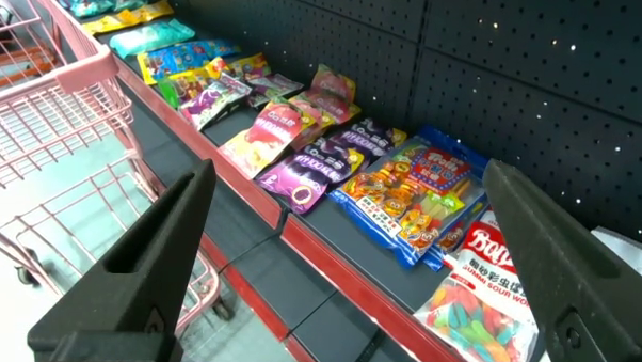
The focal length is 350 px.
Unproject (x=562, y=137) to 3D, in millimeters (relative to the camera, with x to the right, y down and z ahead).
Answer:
(328, -59, 478)

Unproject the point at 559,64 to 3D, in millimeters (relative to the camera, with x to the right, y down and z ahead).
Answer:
(299, -146, 442)

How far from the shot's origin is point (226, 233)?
1.02 m

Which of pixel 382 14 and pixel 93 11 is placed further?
pixel 93 11

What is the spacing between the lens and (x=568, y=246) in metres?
0.09

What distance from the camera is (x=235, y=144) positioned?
65.8 centimetres

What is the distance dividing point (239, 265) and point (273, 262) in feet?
0.30

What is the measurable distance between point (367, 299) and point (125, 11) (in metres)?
1.19

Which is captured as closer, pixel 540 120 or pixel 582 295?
pixel 582 295

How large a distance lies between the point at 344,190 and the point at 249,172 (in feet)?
0.60

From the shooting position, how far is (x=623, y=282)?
0.248ft

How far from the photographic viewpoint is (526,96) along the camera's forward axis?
48.7 centimetres

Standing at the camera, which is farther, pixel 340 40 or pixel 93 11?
pixel 93 11

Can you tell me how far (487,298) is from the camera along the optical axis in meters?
0.41

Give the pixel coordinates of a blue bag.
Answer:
(418,194)

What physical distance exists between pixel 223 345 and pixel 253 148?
1.879ft

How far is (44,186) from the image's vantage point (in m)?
1.33

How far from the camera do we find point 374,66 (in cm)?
66.7
